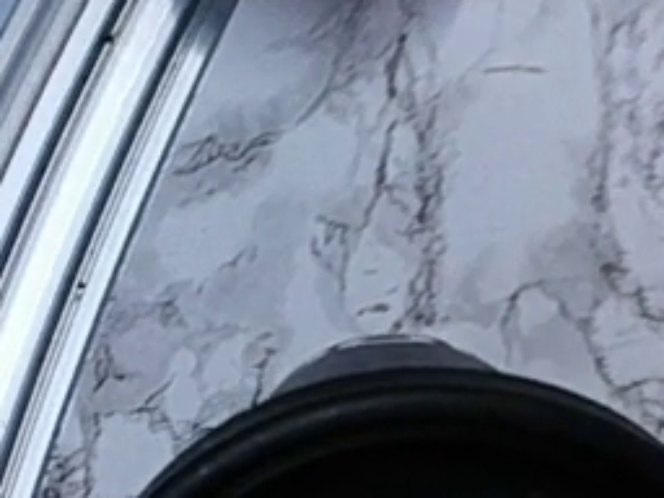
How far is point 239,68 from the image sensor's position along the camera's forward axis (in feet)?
1.202

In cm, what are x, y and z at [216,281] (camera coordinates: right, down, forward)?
(-4.5, 1.2, 34.8)

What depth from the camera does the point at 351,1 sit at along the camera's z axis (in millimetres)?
379

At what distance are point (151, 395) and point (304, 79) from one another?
14.2cm

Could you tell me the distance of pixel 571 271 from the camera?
1.206ft

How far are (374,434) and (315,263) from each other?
0.261 metres

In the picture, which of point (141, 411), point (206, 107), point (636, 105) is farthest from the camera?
point (636, 105)

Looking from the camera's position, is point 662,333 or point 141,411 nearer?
point 141,411

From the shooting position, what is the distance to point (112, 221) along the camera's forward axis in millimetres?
349

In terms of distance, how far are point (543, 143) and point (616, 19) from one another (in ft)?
0.254

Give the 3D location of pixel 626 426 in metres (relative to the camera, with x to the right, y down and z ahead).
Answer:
(0.032, 0.019, 0.093)

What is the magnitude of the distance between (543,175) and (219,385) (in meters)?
0.161

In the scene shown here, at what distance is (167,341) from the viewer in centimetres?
34.1

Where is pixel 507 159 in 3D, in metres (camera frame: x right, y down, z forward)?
(0.074, -0.038, 0.374)

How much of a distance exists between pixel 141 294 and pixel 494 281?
142 millimetres

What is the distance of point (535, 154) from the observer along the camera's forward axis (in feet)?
1.234

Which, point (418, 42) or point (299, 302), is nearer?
point (299, 302)

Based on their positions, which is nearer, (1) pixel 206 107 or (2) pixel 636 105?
(1) pixel 206 107

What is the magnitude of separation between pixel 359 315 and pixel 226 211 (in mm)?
67

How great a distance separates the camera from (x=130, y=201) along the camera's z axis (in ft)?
1.154

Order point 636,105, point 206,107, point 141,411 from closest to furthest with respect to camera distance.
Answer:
1. point 141,411
2. point 206,107
3. point 636,105

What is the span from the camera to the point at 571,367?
0.359 m

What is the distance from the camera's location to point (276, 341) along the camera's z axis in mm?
346
